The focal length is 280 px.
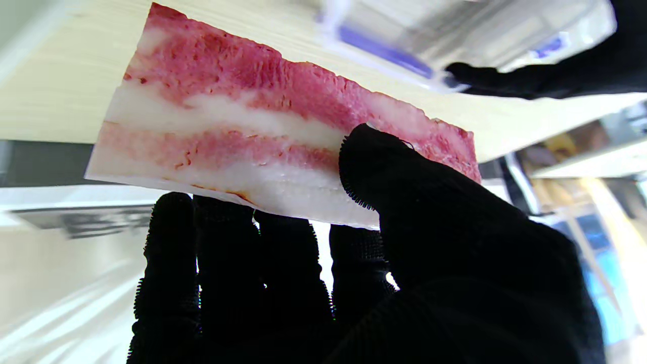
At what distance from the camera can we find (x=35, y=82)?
0.914 feet

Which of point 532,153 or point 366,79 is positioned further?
point 532,153

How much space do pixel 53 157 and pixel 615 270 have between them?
2.210 m

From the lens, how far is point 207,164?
0.296 feet

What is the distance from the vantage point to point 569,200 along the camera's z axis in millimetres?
1430

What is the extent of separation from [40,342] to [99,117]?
26.7cm

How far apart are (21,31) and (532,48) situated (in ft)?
1.748

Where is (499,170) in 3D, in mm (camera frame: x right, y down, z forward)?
(631, -45, 934)

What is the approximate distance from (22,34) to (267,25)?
179 millimetres

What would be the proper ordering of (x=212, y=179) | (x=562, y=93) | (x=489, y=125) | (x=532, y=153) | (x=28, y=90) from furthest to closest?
(x=532, y=153)
(x=489, y=125)
(x=28, y=90)
(x=562, y=93)
(x=212, y=179)

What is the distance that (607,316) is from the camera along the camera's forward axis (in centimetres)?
122.9

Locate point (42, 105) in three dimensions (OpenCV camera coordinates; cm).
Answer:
(-31.1, -9.0, 31.2)

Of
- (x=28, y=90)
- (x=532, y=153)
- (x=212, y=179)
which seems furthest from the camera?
(x=532, y=153)

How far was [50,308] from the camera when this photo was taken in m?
0.314

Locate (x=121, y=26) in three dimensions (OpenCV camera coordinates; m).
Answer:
(-0.167, -0.137, 0.238)

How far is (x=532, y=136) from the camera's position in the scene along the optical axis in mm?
738

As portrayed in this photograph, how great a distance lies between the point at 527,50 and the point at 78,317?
666mm

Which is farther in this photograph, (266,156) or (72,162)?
(72,162)

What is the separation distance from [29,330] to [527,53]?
70.4 cm

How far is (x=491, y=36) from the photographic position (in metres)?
0.335

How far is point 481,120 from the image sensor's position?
572 millimetres

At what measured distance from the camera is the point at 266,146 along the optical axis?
9.7cm

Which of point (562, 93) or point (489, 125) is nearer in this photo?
point (562, 93)
